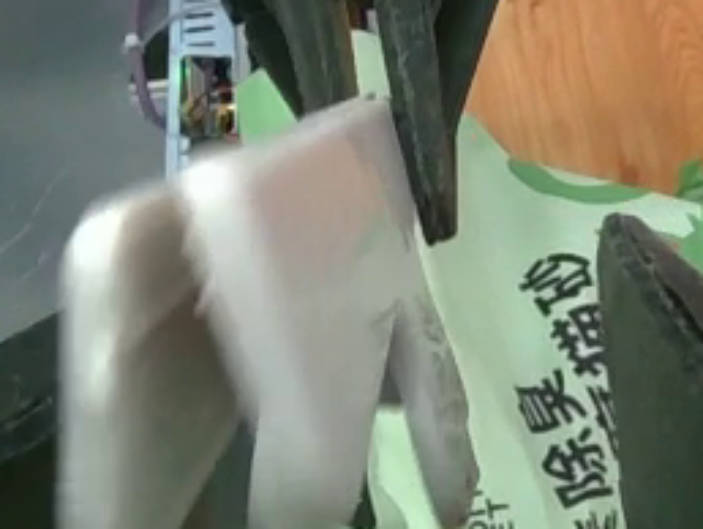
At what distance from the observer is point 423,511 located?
13.24 inches

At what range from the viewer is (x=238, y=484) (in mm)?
513

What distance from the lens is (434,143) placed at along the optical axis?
18.0cm

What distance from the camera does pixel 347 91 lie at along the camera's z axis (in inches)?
7.28

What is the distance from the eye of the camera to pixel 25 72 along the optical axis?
2.112 feet

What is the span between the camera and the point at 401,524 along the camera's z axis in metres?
0.360

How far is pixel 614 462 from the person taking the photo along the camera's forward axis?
0.348 meters

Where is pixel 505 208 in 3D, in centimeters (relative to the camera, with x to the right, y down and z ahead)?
(6.2, -2.3, 42.7)

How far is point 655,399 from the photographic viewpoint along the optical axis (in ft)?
0.369

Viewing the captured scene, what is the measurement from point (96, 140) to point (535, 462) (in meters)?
0.363

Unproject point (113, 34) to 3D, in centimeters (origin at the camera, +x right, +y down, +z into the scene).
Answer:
(-14.5, -14.1, 65.0)

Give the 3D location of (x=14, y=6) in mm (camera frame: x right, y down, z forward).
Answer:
(-209, -161, 668)

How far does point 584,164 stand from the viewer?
1.869 ft
